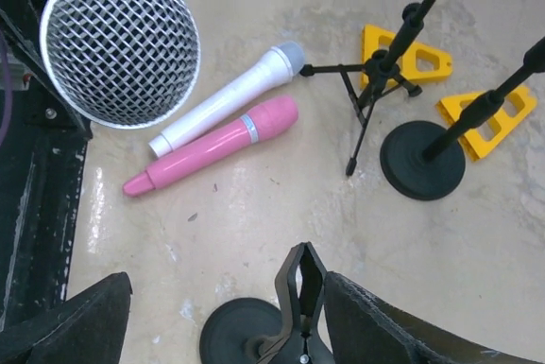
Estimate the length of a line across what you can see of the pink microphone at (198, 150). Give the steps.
Real span ≈ 22.9 cm
Edges: (125, 184), (296, 107)
Span in pixels = √((296 - 125)² + (184 - 107)²) = 188 px
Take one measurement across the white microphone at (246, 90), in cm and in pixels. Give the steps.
Real span ≈ 22.8 cm
Edges: (159, 156), (301, 49)
Span in pixels = √((301 - 159)² + (156 - 49)²) = 178 px
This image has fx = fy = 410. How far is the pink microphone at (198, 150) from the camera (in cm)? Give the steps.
Depth = focal length · real span / span in pixels = 410 · 22.9 / 188 = 49.9 cm
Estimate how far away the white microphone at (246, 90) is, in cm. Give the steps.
Depth = focal length · real span / span in pixels = 410 · 22.8 / 178 = 52.5 cm
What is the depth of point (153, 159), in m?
0.523
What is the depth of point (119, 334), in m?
0.136
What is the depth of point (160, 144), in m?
0.499
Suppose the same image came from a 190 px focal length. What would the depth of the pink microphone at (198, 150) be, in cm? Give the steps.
Depth = focal length · real span / span in pixels = 190 · 22.9 / 188 = 23.1 cm
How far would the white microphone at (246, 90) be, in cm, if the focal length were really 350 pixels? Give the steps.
Depth = focal length · real span / span in pixels = 350 · 22.8 / 178 = 44.8 cm
